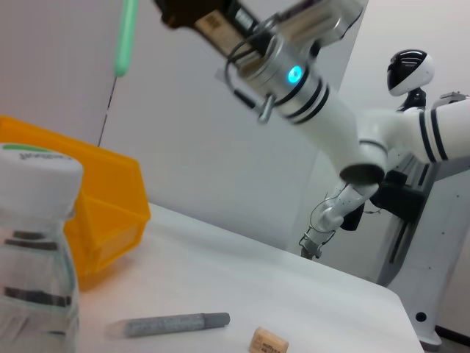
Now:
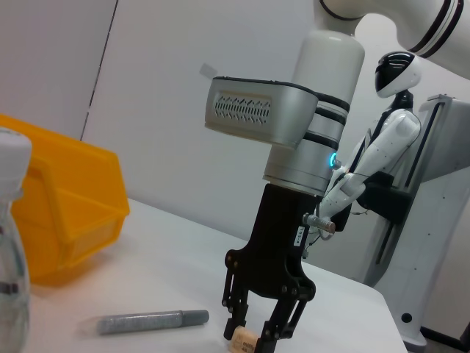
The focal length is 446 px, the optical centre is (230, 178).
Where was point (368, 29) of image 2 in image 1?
[379, 27]
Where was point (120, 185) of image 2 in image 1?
[141, 191]
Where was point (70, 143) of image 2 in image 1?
[93, 150]
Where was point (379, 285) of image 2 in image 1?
[392, 285]
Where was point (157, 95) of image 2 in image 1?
[173, 101]
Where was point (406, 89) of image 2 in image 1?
[418, 87]
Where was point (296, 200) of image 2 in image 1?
moved
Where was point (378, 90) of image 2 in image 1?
[390, 89]
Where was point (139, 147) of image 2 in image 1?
[155, 151]
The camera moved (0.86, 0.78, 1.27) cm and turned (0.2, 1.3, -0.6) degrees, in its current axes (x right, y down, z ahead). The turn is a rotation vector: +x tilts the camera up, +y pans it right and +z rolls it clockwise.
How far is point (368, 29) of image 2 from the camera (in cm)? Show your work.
Same point in image 1: (379, 27)
Lens distortion: small
Corrected for the turn = (379, 27) rotated by (-0.2, -1.3, 0.6) degrees = (369, 31)
Disparity in y = 31 − 29 = 2 px, too small to triangulate
Estimated depth ≈ 240.3 cm
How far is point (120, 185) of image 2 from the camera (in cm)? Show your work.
Same point in image 1: (141, 191)
Lens distortion: small
Corrected for the turn = (141, 191) rotated by (-0.2, -1.3, 0.6) degrees = (130, 192)
Disparity in x = 130 − 120 = 10 px
Pixels from centre = 130 − 230 = -100 px
Depth = (focal length × move right − pixels from centre × move ahead) / disparity = (446 × 0.86 − (-100) × 1.27) / 10 = (383.56 − (-127)) / 10 = 510.56 / 10 = 51.1 cm
